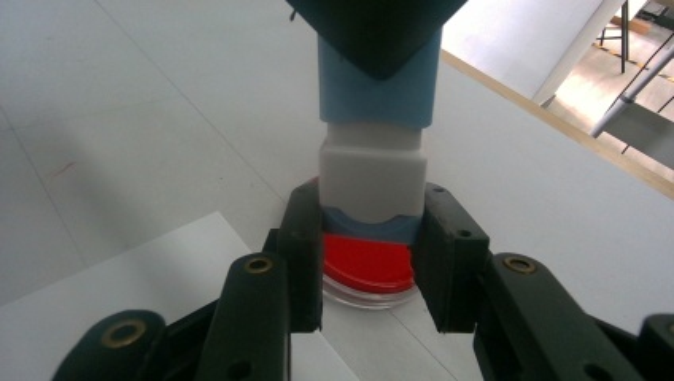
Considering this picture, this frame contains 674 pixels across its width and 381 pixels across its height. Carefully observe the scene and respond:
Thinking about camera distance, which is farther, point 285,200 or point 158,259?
point 285,200

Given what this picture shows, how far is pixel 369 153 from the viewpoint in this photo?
0.09 meters

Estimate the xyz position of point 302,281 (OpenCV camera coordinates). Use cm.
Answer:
(-0.7, 2.0, 7.3)

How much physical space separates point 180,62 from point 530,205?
27.6cm

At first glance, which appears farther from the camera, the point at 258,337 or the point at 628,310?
the point at 628,310

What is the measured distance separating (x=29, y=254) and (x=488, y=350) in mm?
166

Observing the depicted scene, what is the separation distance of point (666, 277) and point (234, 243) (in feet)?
0.89

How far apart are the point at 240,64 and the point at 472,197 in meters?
0.21

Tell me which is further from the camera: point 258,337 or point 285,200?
point 285,200

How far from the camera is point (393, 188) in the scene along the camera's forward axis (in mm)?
87

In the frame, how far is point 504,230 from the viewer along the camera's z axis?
216 millimetres

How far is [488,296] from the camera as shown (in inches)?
2.70

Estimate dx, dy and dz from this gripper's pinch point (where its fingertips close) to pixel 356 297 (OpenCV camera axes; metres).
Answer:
(0.000, 0.040, 0.038)

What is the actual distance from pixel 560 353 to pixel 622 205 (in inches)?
11.70

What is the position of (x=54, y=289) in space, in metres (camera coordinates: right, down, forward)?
(-0.106, 0.038, 0.129)

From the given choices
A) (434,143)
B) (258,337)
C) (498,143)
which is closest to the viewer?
(258,337)

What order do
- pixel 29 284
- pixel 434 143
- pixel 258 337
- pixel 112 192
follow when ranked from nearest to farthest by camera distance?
pixel 258 337
pixel 29 284
pixel 112 192
pixel 434 143

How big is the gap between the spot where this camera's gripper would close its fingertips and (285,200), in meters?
0.09

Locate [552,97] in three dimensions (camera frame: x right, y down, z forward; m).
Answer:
(1.305, -0.558, 2.073)

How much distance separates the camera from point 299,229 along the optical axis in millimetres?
77

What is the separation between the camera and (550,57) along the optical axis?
54.92 inches

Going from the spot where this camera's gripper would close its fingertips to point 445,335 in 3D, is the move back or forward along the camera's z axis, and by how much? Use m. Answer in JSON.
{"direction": "forward", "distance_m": 0.044}

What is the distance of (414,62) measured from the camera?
0.07m

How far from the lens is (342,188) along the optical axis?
8.7cm

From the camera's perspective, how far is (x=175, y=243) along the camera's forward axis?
0.509 feet

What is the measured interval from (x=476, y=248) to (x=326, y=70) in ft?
0.17

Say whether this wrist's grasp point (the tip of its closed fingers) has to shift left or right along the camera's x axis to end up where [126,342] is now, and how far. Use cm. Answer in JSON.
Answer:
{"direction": "left", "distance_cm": 4.1}
